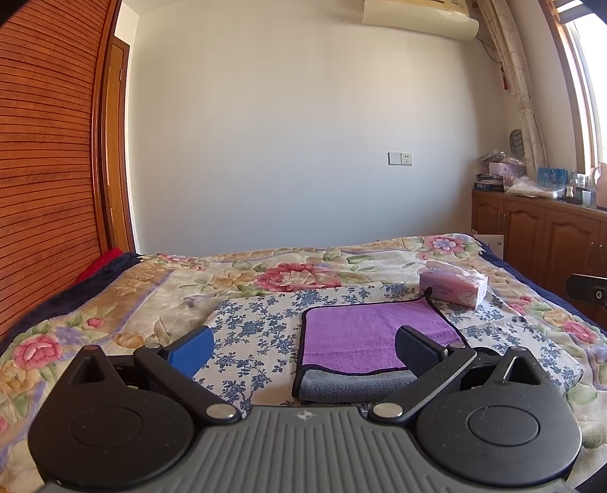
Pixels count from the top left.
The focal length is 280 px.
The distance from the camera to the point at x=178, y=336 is 52.0 centimetres.
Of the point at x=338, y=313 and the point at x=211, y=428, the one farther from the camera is the point at x=338, y=313.
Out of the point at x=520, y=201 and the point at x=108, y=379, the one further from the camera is the point at x=520, y=201.
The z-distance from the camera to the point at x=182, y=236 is 173.9 centimetres.
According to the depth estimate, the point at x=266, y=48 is 140.6 centimetres from the camera.
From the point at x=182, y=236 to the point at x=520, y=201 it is 205.7 centimetres.
